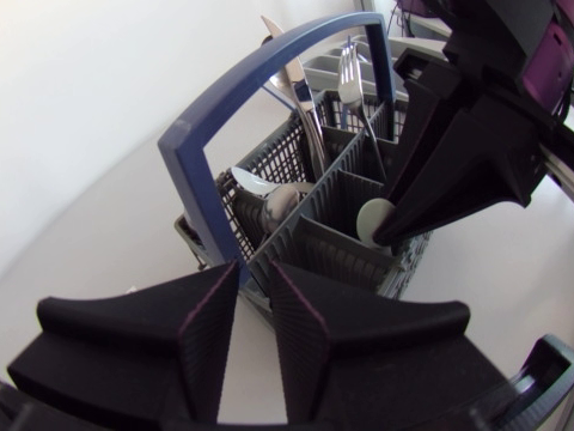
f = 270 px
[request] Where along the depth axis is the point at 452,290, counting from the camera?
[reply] About 22.2 centimetres
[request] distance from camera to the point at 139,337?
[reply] About 3.5 centimetres
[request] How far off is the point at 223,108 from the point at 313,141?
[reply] About 16.4 centimetres
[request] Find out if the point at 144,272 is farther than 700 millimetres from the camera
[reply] No
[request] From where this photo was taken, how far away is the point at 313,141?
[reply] About 24.6 centimetres
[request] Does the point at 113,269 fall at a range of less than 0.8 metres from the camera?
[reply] Yes
